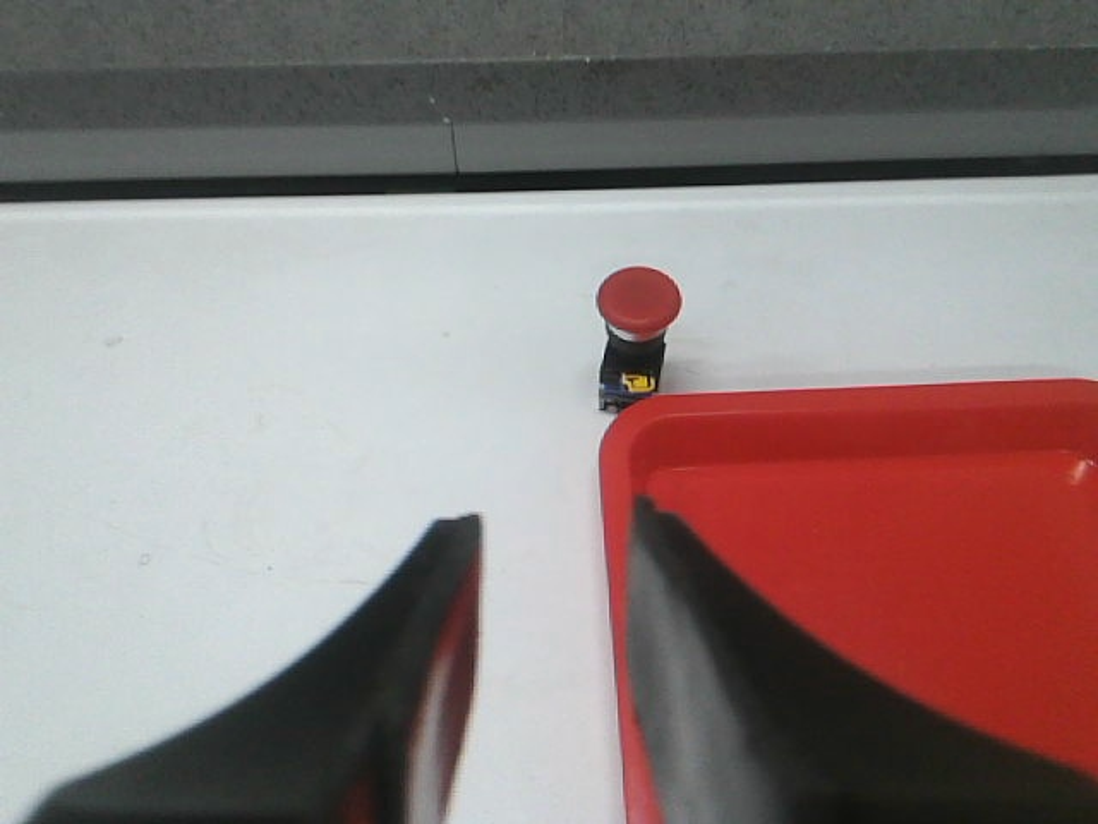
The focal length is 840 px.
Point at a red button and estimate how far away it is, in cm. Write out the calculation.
Pixel: (639, 299)
Edges: (603, 284), (675, 316)
Span in the image = sqrt((675 - 603)^2 + (316 - 284)^2) = 79 px
Actual span ≈ 3.7 cm
Depth = focal length * actual span / span in the image = 840 * 3.7 / 79 = 39.3 cm
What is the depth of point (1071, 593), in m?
0.367
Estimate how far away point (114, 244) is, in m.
0.511
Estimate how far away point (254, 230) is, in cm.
51.8
